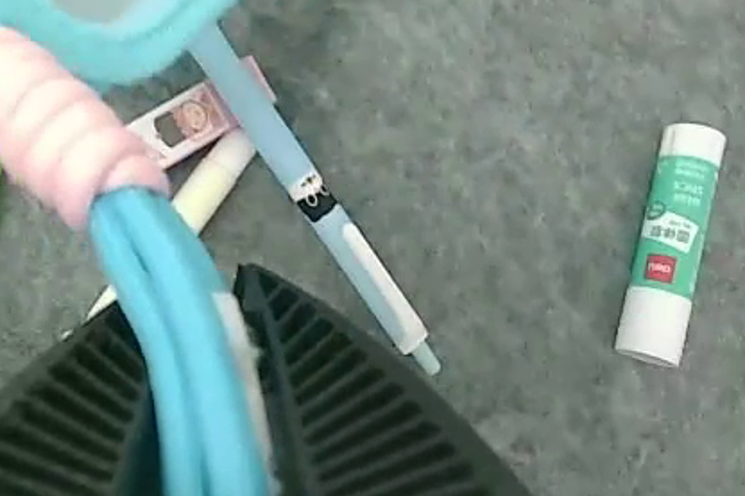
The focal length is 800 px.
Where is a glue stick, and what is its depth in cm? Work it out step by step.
Pixel: (665, 264)
Opposite edges: (645, 360), (698, 126)
Apparent span = sqrt((698 - 645)**2 + (360 - 126)**2) = 240 px
Actual span ~ 8.2 cm
Depth = focal length * actual span / apparent span = 800 * 8.2 / 240 = 27.3 cm
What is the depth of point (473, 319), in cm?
25.8
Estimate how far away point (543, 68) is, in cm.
28.2
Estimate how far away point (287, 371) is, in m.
0.10
